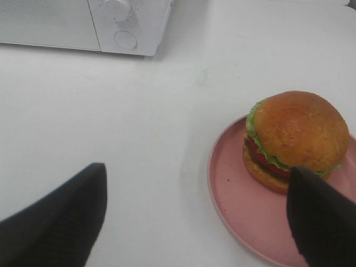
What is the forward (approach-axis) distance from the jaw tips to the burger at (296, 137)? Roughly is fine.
7 inches
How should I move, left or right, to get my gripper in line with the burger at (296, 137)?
Right
